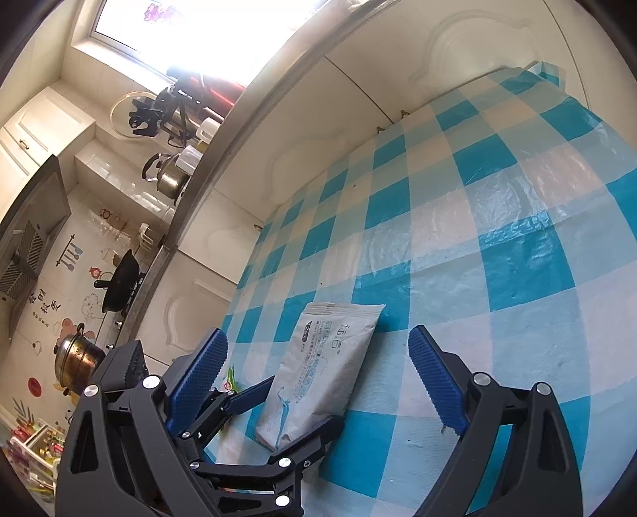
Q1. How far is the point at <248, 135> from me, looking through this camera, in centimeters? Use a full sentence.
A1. From where the picture was taken, the point at <248, 135> is about 41.4 cm away.

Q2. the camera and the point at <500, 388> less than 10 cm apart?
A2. Yes

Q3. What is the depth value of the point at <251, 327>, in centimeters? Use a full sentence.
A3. The range from the camera to the point at <251, 327> is 32.7 cm.

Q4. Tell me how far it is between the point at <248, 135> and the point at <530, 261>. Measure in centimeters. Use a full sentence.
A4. The Euclidean distance from the point at <248, 135> to the point at <530, 261> measures 47.4 cm.

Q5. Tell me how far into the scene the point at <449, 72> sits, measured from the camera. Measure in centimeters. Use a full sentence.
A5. From the viewpoint of this photo, the point at <449, 72> is 24.7 cm away.

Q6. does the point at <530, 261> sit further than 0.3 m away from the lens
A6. No

